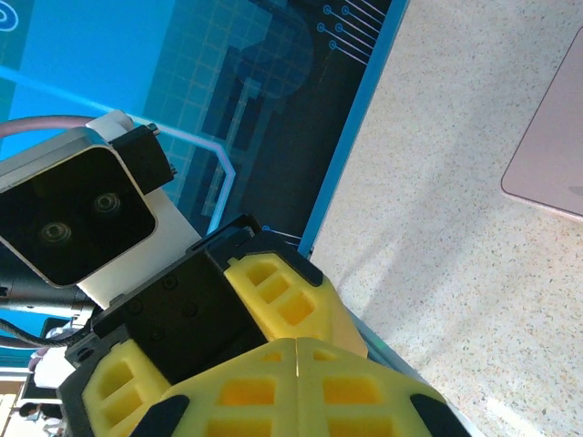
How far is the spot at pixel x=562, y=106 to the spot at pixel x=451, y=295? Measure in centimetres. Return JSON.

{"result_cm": 25.5}

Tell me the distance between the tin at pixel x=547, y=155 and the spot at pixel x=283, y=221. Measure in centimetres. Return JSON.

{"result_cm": 57.6}

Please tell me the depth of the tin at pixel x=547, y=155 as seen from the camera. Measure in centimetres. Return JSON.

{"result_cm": 32.9}

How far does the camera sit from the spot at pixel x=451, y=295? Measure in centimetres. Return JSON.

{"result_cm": 47.4}

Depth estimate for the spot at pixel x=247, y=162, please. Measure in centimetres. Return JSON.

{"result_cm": 76.5}

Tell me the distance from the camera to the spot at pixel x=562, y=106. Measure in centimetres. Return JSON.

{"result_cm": 32.7}

